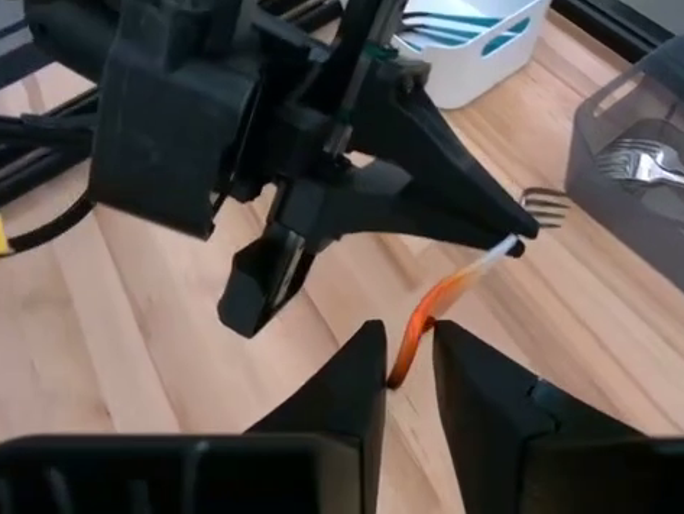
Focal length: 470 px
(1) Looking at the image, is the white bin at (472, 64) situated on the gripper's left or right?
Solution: Right.
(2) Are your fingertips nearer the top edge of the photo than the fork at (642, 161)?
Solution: No.
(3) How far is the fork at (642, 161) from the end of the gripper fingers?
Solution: About 0.344m.
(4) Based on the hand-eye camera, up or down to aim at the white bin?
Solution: Up.
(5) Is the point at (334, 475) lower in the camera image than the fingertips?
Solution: Yes.
